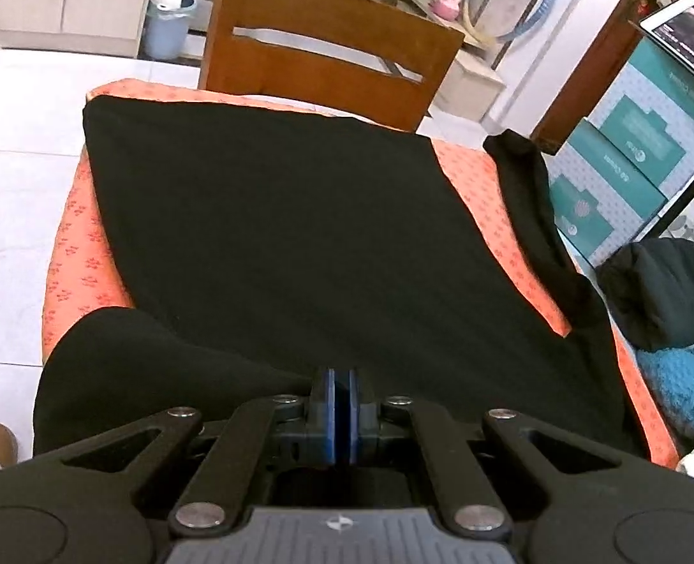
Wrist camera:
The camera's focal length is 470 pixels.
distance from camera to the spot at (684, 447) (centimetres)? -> I'd say 44 centimetres.
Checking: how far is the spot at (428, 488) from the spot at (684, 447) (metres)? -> Estimated: 0.57 metres.
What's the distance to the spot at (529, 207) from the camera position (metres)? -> I'd estimate 0.62 metres.
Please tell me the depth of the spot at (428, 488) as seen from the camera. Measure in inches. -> Roughly 3 inches from the viewpoint.
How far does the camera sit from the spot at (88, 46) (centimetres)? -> Close to 187 centimetres.
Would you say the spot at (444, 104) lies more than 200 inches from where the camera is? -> No.
